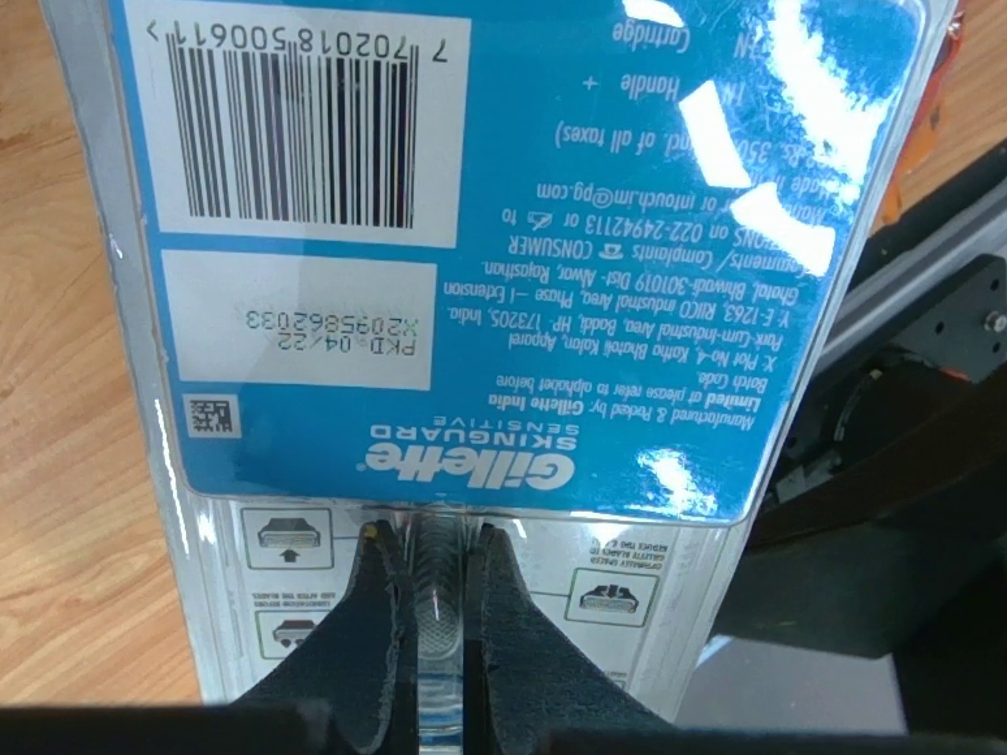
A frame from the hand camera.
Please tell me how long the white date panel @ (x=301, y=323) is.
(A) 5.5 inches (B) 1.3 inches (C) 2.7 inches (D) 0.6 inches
B

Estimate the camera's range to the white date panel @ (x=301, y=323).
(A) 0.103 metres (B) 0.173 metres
A

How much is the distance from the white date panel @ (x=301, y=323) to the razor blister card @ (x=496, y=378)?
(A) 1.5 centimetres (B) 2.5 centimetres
B

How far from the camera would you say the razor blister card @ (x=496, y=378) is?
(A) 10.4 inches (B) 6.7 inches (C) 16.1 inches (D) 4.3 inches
D

